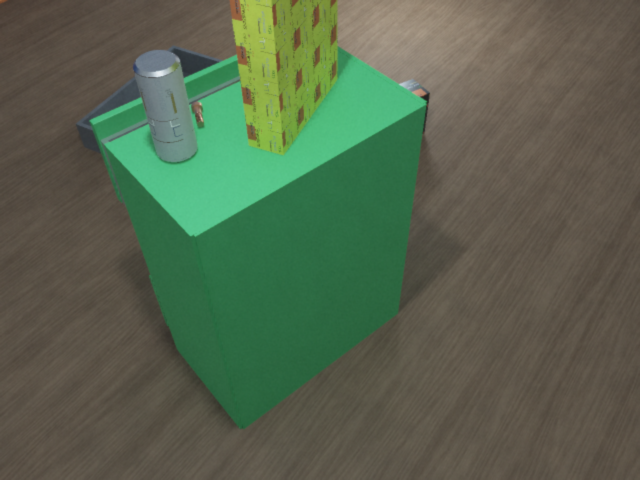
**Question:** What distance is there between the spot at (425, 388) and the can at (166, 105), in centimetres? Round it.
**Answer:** 70 centimeters

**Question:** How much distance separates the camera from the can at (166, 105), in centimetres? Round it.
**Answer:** 73 centimeters

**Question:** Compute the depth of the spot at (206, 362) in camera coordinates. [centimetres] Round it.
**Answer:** 103 centimeters

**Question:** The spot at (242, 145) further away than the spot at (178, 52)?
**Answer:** no

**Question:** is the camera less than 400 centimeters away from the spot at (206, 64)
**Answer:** yes

